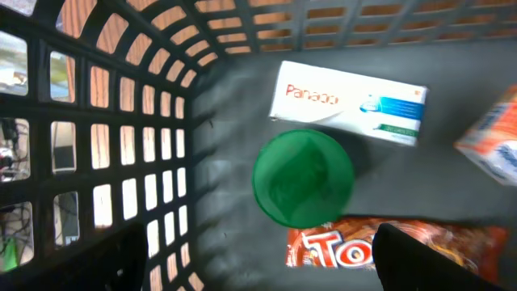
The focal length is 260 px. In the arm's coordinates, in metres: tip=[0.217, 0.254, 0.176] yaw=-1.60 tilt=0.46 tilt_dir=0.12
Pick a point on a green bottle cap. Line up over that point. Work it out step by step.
Green bottle cap: pixel (303, 178)
Going straight down, the gripper lands at: (267, 200)
Gap right in the picture ~ 0.022 m
Gap up in the picture ~ 0.014 m
Picture right, in the arm's axes = (cos(yaw), sin(yaw)) = (cos(-1.60), sin(-1.60)) = (-0.029, -1.000)
Picture up, in the arm's axes = (-sin(yaw), cos(yaw)) = (1.000, -0.029)
Move = gap right * picture right + gap up * picture up = 0.022 * (-0.029, -1.000) + 0.014 * (1.000, -0.029) = (0.013, -0.022) m
New position = tip + move = (0.217, 0.254) + (0.013, -0.022) = (0.230, 0.232) m
Length of the move = sqrt(0.013**2 + (-0.022)**2) = 0.026 m
Lined up already (within 0.02 m)? 0.026 >= 0.02, so no
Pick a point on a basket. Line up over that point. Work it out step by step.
Basket: pixel (121, 121)
Going straight down, the gripper lands at: (267, 200)
Gap right in the picture ~ -0.091 m
Gap up in the picture ~ 0.048 m
Picture right, in the arm's axes = (cos(yaw), sin(yaw)) = (cos(-1.60), sin(-1.60)) = (-0.029, -1.000)
Picture up, in the arm's axes = (-sin(yaw), cos(yaw)) = (1.000, -0.029)
Move = gap right * picture right + gap up * picture up = -0.091 * (-0.029, -1.000) + 0.048 * (1.000, -0.029) = (0.051, 0.090) m
New position = tip + move = (0.217, 0.254) + (0.051, 0.090) = (0.268, 0.344) m
Length of the move = sqrt(0.051**2 + 0.090**2) = 0.103 m
Lined up already (within 0.02 m)? 0.103 >= 0.02, so no
